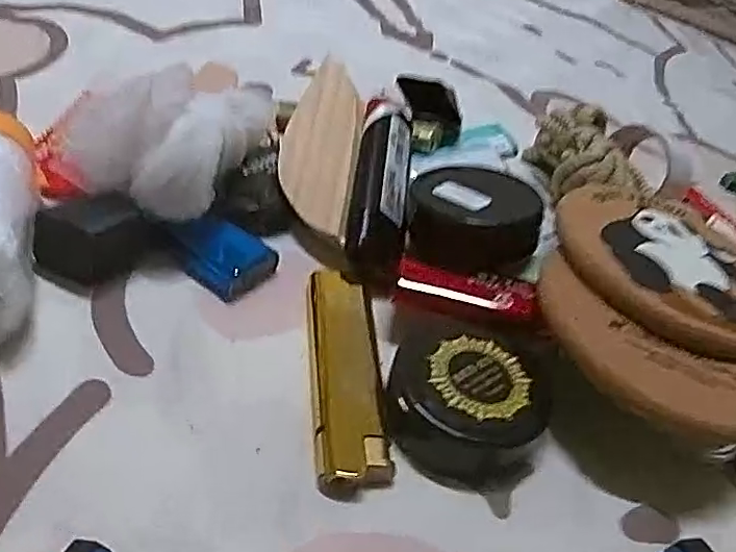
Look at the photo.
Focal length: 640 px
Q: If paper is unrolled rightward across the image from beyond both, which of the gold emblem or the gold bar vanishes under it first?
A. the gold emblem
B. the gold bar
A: B
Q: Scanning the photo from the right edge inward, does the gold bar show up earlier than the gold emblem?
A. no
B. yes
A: A
